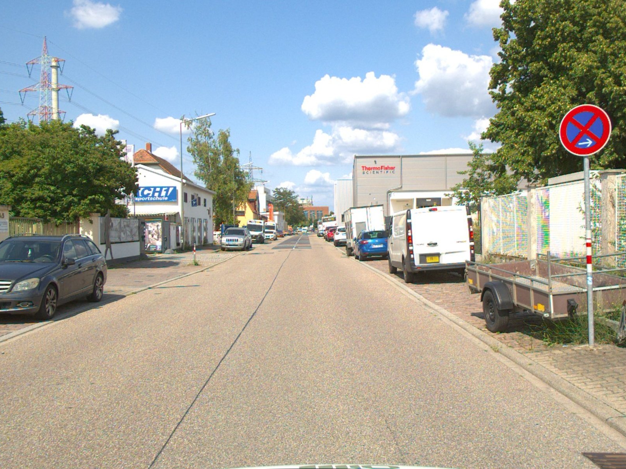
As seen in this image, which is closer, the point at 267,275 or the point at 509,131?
the point at 267,275

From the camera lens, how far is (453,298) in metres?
13.6

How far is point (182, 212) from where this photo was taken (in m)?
43.6

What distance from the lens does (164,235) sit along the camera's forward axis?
39581 millimetres

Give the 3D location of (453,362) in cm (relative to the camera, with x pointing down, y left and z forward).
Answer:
(143, -166, 743)

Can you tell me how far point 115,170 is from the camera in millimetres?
25549

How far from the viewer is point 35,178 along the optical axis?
2539 centimetres

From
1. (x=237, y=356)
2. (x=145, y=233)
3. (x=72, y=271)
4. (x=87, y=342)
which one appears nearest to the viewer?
(x=237, y=356)

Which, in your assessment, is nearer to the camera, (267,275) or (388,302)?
(388,302)

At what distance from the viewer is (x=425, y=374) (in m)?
6.82

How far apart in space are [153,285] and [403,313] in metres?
9.40

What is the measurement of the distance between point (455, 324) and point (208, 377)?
5.13 metres

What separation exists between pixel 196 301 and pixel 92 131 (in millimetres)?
15166

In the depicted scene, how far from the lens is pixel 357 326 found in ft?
32.8

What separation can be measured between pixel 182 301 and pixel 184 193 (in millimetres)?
31245

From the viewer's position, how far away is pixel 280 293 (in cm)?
1493

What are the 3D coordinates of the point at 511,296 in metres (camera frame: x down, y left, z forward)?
(0.77, -2.62, 8.31)

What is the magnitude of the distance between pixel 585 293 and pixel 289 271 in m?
15.6

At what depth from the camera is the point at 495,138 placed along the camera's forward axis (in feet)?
97.1

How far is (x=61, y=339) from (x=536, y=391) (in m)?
6.68

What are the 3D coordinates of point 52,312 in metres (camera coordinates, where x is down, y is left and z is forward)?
(1.34, 4.69, 11.42)

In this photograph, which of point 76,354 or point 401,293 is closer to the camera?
point 76,354

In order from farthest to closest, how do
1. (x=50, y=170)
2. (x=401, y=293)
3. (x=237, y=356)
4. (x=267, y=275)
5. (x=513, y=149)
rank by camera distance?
(x=513, y=149)
(x=50, y=170)
(x=267, y=275)
(x=401, y=293)
(x=237, y=356)
